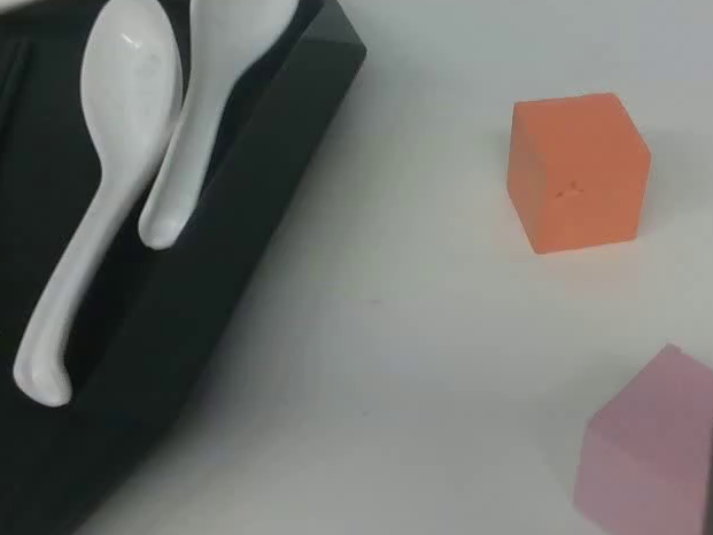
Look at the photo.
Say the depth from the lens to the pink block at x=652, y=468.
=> 23.3 cm
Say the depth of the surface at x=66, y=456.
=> 25.6 cm
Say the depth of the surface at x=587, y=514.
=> 26.4 cm
